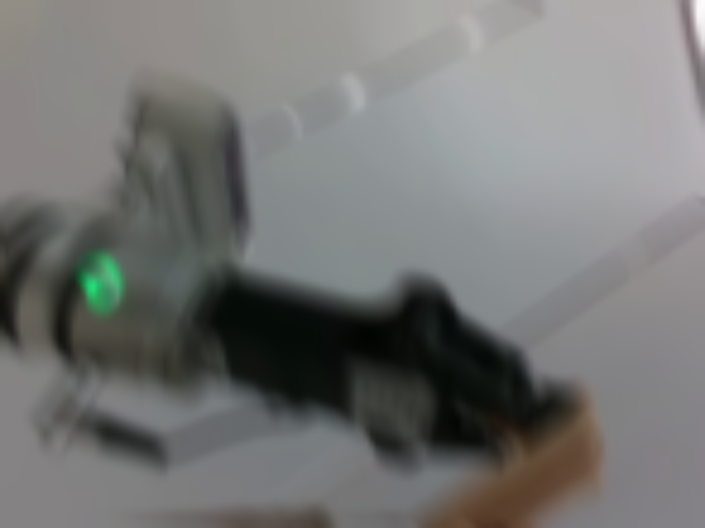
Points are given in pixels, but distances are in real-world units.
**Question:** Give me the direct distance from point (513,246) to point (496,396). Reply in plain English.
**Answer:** A straight line from point (513,246) to point (496,396) would be 24.0 inches long.

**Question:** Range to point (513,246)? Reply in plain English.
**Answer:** Point (513,246) lies at roughly 34.9 inches from the camera.

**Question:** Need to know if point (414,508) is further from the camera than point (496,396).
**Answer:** yes

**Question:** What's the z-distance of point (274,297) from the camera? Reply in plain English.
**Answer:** In this image, the depth of point (274,297) is roughly 13.1 inches.

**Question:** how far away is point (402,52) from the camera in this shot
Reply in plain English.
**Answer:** Relative to the camera, point (402,52) sits at a depth of 30.3 inches.

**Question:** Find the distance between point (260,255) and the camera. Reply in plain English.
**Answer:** Relative to the camera, point (260,255) sits at a depth of 29.5 inches.

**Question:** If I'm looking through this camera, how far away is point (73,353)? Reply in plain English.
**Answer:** From the lens, point (73,353) is about 13.2 inches away.

